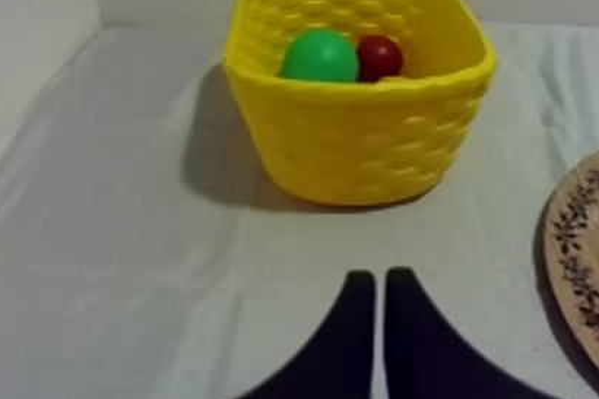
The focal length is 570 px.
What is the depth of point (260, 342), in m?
0.333
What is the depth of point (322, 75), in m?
0.489
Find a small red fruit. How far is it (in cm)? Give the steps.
Position in the image: (380, 56)
Opposite edges: (359, 59), (402, 57)
Size in the image = sqrt((402 - 359)^2 + (59 - 57)^2) = 43 px
Real size ≈ 4.2 cm
Depth = focal length * real size / size in the image = 570 * 4.2 / 43 = 55.7 cm
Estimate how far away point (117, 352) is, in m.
0.323
